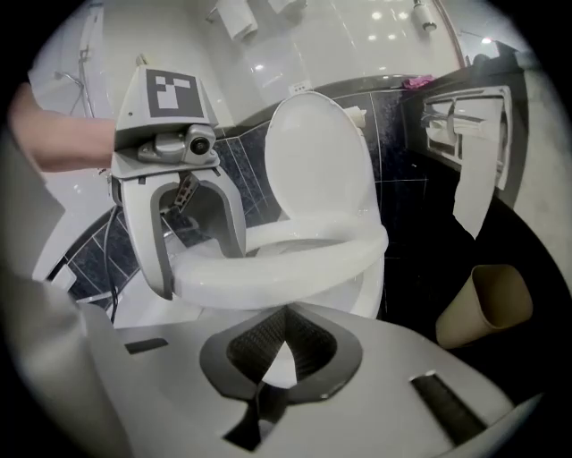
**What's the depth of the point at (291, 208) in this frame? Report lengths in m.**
Close to 0.523 m.

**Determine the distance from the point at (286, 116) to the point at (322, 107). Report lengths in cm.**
12.4 cm or so.

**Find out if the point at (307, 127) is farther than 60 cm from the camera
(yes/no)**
no

